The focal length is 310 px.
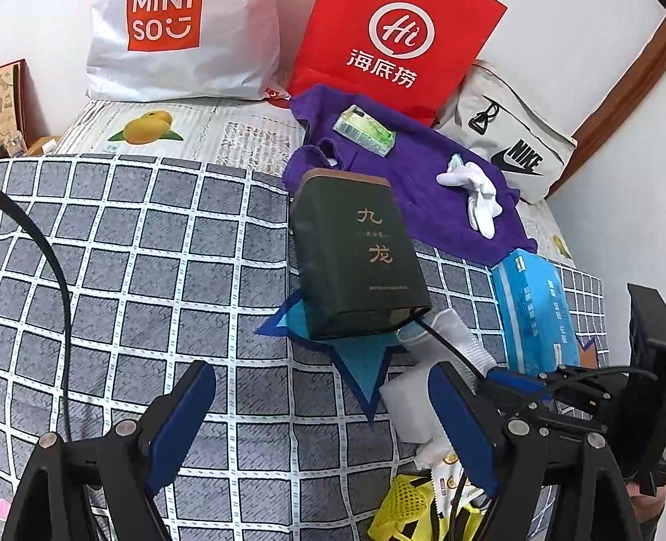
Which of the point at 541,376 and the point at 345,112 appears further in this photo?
the point at 345,112

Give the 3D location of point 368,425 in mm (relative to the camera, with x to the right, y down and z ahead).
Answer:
(27, 114, 204)

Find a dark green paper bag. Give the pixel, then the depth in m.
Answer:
(357, 256), 0.203 m

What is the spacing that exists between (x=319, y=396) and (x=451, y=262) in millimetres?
215

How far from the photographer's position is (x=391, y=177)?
347 millimetres

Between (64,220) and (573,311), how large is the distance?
0.70 meters

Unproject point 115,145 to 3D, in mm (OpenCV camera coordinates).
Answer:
(-226, -135, 243)

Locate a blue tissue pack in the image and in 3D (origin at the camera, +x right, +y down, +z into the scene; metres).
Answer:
(536, 310), at (0.220, 0.041, 0.275)

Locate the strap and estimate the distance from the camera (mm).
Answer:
(451,348), 230 mm

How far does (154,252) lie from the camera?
20.9 centimetres

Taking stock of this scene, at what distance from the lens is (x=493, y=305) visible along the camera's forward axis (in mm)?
330

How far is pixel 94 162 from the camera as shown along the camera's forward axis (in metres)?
0.20

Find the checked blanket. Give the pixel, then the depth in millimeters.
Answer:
[127, 261], 197 millimeters

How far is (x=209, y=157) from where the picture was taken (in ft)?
0.92

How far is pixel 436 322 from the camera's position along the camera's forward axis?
25.9cm

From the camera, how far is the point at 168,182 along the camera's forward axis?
0.23m

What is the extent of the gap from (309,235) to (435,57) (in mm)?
325

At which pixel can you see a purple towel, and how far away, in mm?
[407,156], 404 mm

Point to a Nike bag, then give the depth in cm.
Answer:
(511, 146), 43.2 cm

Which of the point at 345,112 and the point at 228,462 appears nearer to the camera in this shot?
the point at 228,462

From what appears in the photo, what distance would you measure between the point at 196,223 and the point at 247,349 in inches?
4.38

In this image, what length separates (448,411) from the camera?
90 mm

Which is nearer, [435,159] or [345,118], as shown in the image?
[345,118]
